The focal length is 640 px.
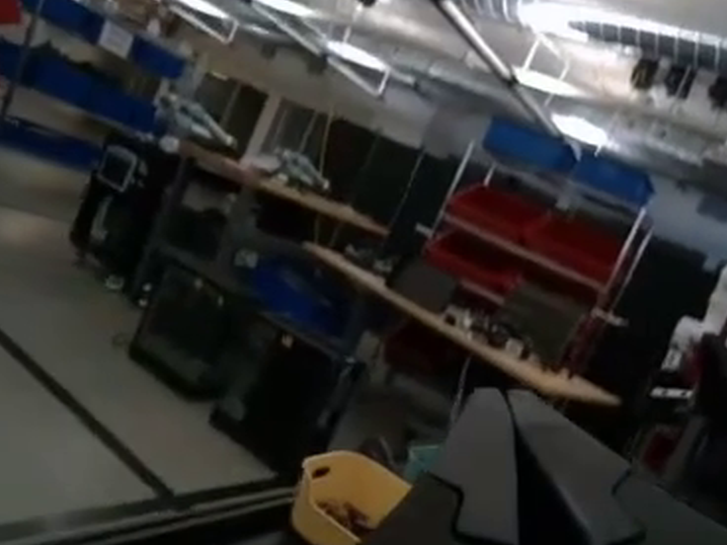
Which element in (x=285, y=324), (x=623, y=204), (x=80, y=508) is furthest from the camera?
(x=623, y=204)

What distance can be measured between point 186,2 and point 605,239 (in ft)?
11.025

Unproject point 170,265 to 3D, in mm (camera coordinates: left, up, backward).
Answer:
(893, 28, -3161)

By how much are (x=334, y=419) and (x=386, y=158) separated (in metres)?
2.177

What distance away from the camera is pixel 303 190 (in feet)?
13.377

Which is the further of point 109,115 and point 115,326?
point 109,115

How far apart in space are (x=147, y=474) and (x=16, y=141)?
2852 mm

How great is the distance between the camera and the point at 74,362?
2.866 meters

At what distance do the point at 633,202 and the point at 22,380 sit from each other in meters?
3.271

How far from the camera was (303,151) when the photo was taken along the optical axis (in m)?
4.610

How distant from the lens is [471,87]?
454.3cm

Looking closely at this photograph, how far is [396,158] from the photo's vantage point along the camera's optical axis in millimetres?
4322

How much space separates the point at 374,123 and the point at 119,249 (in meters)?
1.941

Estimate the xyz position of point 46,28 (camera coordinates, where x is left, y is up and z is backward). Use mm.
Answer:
(1828, 1418, -4067)

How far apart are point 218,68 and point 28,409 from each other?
3.196 meters

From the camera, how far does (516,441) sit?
0.267 feet

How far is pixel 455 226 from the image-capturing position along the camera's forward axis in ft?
12.668

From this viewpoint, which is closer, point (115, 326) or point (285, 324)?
point (285, 324)

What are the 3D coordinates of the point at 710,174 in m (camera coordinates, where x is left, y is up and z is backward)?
(-2.306, 0.658, -4.030)

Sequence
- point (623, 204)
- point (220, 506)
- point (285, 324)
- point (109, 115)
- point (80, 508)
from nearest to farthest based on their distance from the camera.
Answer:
1. point (220, 506)
2. point (80, 508)
3. point (285, 324)
4. point (623, 204)
5. point (109, 115)

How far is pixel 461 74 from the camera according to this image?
458.4cm

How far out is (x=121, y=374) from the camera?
2.943 m

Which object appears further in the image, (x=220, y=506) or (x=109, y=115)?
(x=109, y=115)
